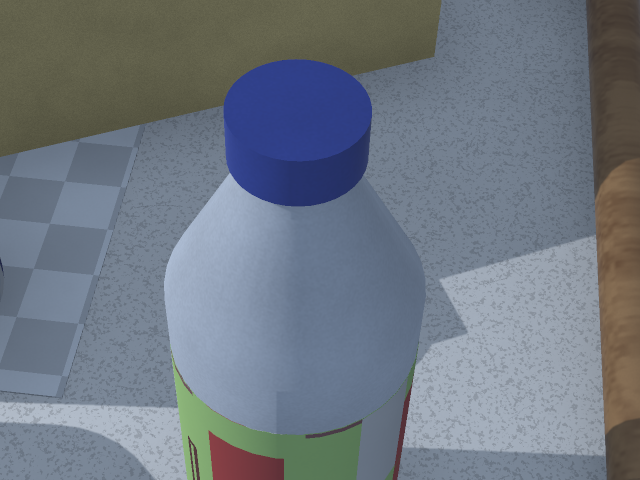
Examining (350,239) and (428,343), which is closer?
(350,239)

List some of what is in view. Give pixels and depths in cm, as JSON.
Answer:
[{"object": "bottle", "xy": [294, 293], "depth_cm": 24.2}]

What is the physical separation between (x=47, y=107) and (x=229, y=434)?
233 millimetres

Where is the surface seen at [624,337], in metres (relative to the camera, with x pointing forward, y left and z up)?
(0.393, -0.105, -0.034)

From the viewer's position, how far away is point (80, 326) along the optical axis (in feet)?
1.370

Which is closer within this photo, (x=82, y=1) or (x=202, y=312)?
(x=202, y=312)

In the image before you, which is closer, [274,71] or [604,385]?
[274,71]

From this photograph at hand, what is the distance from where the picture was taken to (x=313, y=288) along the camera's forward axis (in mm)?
242

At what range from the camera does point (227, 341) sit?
0.250m

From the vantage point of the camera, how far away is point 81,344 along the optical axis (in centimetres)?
41.3

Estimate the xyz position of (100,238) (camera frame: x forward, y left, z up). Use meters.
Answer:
(0.445, 0.086, 0.001)

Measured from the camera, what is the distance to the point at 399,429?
0.295 m

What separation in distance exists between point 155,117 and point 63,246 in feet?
0.253

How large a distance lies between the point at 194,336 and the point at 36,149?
24.5cm

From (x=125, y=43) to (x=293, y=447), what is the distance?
0.235 m

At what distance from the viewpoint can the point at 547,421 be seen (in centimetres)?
39.7

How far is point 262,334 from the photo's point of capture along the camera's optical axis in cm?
24.6

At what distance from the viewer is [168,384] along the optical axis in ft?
1.323
